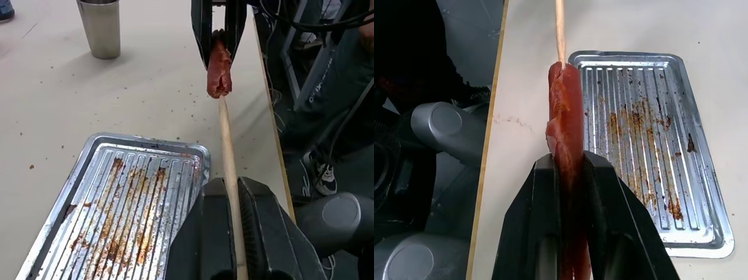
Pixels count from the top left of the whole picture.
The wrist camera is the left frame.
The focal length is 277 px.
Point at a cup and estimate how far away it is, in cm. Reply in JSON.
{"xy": [100, 27], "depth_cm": 39.4}
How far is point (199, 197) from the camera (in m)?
0.080
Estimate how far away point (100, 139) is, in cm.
31.3
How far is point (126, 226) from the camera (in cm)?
25.1
